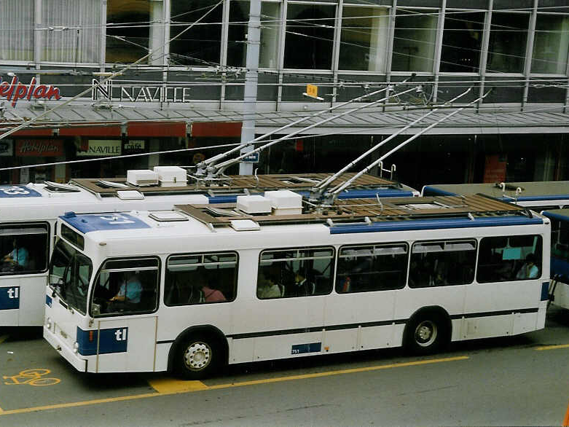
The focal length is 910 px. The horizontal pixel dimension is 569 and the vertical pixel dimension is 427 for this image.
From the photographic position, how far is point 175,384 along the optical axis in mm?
12708

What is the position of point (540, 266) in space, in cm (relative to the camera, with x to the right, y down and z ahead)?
(433, 89, 1535)

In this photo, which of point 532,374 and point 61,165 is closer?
point 532,374

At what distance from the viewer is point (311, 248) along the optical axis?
13.3 meters

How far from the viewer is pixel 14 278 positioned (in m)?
13.9

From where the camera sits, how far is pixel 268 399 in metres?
12.4

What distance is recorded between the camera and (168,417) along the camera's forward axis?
11.5 metres

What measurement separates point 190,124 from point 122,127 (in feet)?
5.97

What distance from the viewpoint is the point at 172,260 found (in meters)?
12.4

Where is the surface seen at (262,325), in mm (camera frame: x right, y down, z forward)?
(-315, 1613, 13100)

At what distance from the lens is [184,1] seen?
23450 mm

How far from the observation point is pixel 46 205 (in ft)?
45.9

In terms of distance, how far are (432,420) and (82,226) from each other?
5.38 m

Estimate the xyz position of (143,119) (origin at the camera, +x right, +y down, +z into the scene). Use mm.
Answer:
(-3508, -2354, 22630)

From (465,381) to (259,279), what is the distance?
348 cm

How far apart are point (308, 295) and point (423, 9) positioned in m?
15.6

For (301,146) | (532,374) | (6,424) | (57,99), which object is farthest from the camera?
(301,146)

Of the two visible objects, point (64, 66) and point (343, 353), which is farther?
point (64, 66)

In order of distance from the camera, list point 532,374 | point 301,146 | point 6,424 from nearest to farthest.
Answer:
point 6,424
point 532,374
point 301,146

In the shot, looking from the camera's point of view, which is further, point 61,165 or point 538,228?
point 61,165

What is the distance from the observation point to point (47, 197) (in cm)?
1433

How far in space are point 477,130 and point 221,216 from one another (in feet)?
51.6

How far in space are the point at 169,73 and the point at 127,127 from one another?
2054 millimetres
